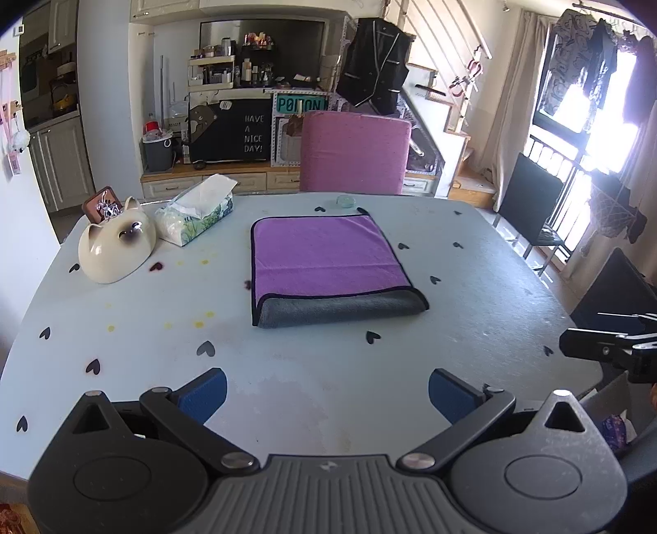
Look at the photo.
the cream cat-shaped bowl near (117, 251) or the pale blue table near (472, 312) nearer to camera the cream cat-shaped bowl
Could you estimate how far the small brown box near (103, 203) is from the camera? 438mm
how far away is the pink chair near (355, 150) from the camera in this shot 1861mm
What's the camera depth reading for the purple towel near (329, 257)? 593mm
